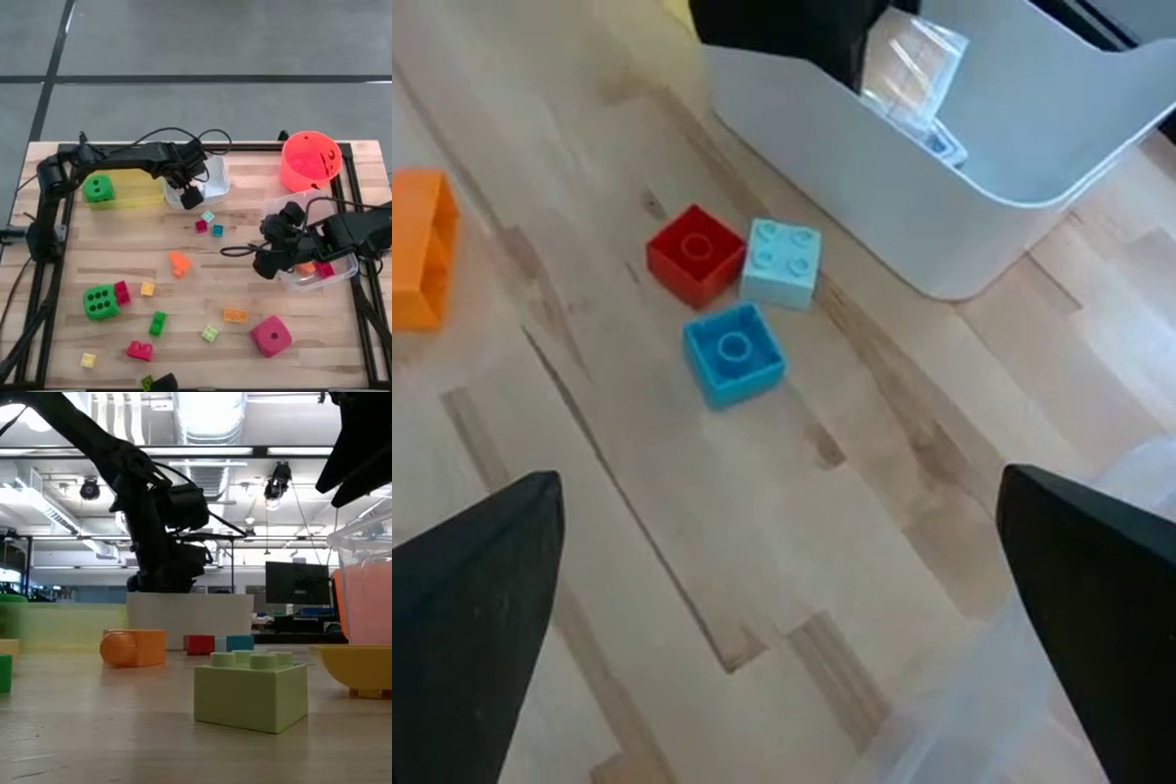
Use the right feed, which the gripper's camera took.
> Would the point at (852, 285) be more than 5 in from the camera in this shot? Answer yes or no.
Yes
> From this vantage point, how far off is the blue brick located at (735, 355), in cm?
Estimated at 29.5 cm.
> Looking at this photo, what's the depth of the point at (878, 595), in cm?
I'd say 27.6 cm.
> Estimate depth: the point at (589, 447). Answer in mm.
Somewhere near 283 mm.
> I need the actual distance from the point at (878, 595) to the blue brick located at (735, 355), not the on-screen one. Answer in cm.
It comes to 11.1 cm.
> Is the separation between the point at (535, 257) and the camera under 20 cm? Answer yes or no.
No
